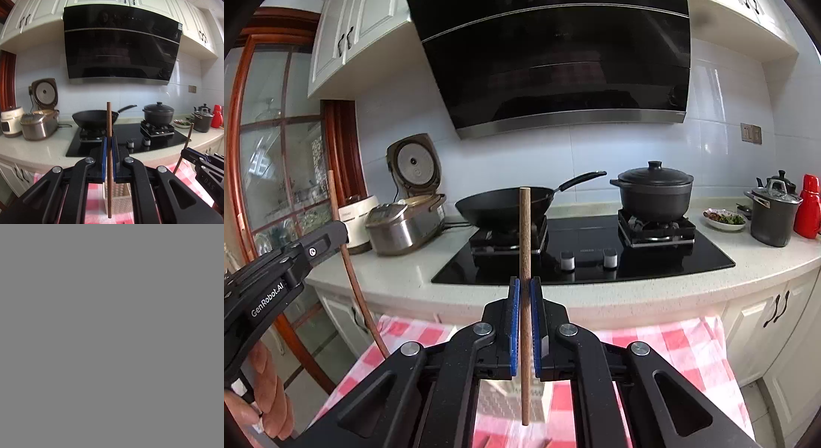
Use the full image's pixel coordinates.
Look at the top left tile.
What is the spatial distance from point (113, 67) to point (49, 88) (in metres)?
0.557

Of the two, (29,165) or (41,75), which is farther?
(41,75)

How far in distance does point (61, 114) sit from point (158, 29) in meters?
1.115

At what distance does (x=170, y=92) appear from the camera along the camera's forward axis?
40.95 inches

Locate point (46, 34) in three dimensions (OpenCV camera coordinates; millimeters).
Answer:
(-534, -644, 577)

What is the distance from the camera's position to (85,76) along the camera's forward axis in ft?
2.575

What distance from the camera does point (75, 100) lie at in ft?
3.052

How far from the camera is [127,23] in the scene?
1.733ft

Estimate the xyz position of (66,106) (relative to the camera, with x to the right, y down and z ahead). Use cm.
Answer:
(-42.2, -4.8, 93.2)

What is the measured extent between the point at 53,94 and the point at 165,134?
0.936 m

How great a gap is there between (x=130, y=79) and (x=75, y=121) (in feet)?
1.855

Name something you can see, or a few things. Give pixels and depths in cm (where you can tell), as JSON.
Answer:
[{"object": "red-checked tablecloth", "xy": [187, 177], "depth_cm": 36.9}, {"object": "white perforated basket", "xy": [118, 198], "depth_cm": 21.6}, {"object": "brown wooden chopstick", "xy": [109, 155]}]

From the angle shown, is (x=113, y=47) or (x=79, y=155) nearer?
(x=79, y=155)

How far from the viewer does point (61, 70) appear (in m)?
0.849

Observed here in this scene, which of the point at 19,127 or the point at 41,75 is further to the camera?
the point at 41,75

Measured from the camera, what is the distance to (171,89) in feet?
3.393

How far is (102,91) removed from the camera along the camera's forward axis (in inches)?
37.16

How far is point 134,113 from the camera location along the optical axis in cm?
103.1
